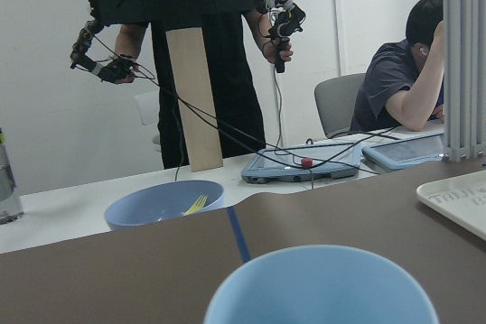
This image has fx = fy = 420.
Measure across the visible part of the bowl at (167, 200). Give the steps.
True size ~ 19.7 cm
Edge pixels: (105, 214), (223, 189)
Size in the image = sqrt((223 - 105)**2 + (214 - 189)**2) = 121 px
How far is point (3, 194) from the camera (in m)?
0.960
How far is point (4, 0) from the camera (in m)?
2.036
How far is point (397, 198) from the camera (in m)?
0.583
